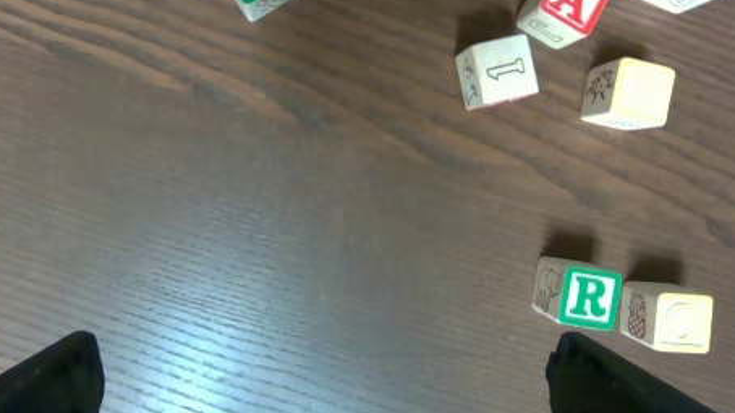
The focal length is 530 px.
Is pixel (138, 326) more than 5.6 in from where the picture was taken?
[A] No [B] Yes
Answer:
B
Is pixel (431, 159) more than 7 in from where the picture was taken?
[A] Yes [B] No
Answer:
A
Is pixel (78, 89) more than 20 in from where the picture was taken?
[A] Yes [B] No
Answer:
B
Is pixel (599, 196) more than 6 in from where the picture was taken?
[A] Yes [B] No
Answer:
A
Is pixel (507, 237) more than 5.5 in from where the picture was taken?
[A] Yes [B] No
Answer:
A
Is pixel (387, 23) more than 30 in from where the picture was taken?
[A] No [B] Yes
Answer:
A
